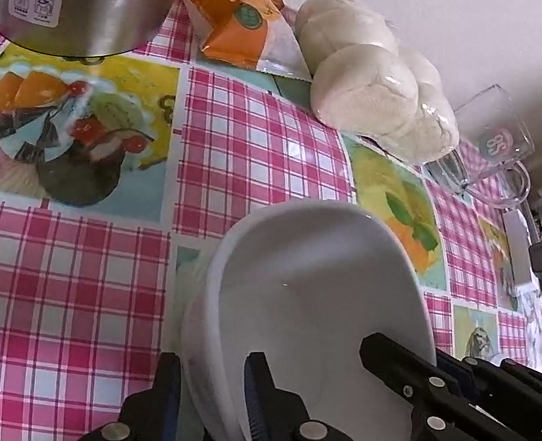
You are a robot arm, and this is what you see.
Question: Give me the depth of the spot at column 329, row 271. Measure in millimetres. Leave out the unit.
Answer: 176

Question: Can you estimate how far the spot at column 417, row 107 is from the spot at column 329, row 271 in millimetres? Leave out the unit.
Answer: 169

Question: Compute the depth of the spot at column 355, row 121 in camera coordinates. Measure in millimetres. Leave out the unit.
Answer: 269

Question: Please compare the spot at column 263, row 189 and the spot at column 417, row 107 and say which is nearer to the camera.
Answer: spot at column 263, row 189

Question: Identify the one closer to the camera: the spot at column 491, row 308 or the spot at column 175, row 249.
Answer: spot at column 175, row 249

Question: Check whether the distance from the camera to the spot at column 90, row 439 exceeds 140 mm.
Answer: no

